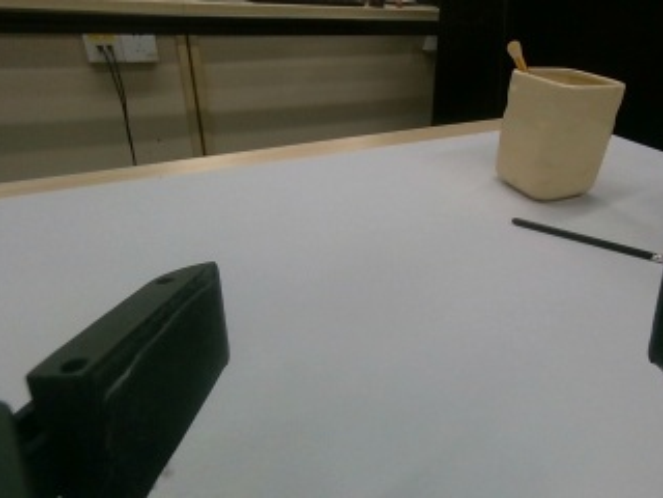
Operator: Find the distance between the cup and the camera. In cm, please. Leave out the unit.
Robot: 38.4
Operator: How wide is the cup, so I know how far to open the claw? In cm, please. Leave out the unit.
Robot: 9.8
